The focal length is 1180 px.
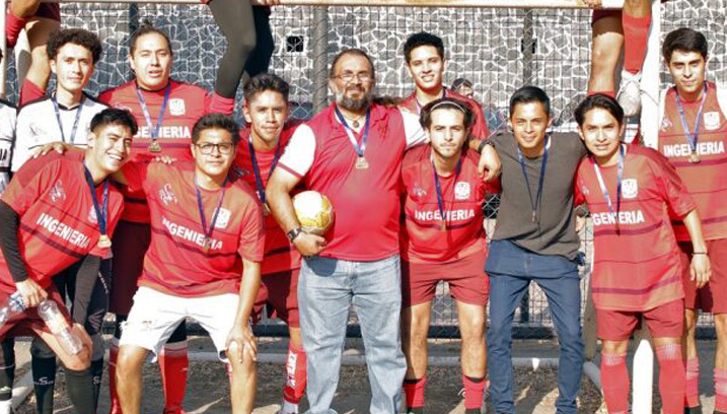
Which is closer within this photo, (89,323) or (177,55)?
(89,323)

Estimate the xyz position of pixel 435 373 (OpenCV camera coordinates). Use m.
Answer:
(0.45, 1.06, 7.55)

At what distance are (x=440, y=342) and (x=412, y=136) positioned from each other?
2.98 meters

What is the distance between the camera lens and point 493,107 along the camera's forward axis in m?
10.4

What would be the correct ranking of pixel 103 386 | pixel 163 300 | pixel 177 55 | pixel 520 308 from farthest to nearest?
1. pixel 177 55
2. pixel 520 308
3. pixel 103 386
4. pixel 163 300

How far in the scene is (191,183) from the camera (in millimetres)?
5472

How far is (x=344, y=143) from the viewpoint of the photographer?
5.63 metres

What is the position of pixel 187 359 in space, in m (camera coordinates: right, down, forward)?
(-0.92, 0.79, 6.13)

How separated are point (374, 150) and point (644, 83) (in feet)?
5.36

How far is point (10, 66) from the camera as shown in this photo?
30.1 ft

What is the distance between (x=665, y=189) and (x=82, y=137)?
9.27 ft

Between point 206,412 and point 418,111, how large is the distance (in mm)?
2021

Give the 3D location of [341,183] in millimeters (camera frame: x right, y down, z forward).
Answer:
(-107, -114, 5617)

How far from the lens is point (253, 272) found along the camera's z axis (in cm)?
544

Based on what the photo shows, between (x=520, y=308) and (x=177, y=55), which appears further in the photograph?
(x=177, y=55)

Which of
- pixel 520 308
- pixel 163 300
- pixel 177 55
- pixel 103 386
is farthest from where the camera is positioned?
pixel 177 55

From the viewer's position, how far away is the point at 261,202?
5688 mm

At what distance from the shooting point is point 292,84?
42.2ft

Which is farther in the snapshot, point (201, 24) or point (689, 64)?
point (201, 24)

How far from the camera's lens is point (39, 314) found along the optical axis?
17.2 feet

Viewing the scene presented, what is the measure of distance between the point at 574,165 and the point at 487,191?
46 centimetres

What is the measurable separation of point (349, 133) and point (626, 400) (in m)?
1.85

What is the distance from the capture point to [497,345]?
5.81 meters
